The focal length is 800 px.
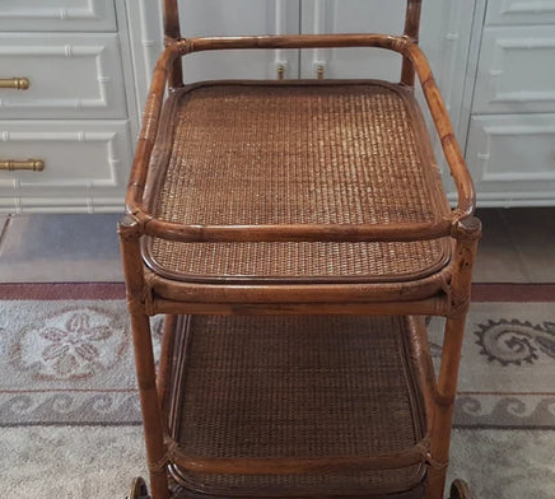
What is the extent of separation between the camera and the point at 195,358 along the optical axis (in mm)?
1238

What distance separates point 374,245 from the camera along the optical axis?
3.02 ft

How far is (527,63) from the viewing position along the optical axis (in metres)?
1.33

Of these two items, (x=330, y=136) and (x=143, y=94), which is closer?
(x=330, y=136)

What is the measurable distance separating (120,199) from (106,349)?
28 centimetres

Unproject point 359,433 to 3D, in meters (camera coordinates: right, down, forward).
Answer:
(0.11, 0.26, 1.11)

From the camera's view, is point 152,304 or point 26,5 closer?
point 152,304

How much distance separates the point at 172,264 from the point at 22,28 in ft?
2.06

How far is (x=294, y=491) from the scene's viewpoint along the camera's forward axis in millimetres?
1062

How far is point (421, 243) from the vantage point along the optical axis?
92 cm

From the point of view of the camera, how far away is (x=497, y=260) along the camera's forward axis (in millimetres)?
1627

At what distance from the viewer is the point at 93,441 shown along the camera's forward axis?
1246mm

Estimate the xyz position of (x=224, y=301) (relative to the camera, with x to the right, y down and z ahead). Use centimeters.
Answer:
(-6, 6, 86)

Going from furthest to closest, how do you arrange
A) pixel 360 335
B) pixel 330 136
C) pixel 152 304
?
1. pixel 360 335
2. pixel 330 136
3. pixel 152 304

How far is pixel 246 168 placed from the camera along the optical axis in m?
1.02

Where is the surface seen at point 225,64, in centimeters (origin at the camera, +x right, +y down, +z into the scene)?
(-9, -32, 135)

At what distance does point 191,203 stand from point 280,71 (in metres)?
0.48

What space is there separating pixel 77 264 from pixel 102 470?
55 cm

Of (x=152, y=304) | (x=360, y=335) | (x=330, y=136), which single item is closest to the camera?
(x=152, y=304)

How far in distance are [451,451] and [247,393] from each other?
1.07 ft

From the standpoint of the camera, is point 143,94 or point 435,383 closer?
point 435,383

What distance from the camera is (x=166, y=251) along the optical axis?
90 centimetres

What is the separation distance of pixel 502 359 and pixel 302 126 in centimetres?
58
